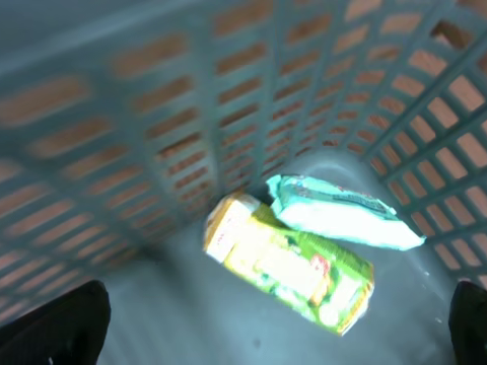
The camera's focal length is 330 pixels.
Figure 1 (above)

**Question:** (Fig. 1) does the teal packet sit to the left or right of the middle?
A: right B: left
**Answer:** A

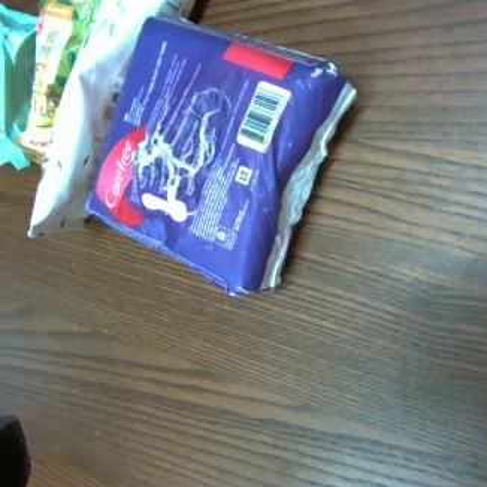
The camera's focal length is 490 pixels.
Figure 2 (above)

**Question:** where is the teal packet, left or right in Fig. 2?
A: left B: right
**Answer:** A

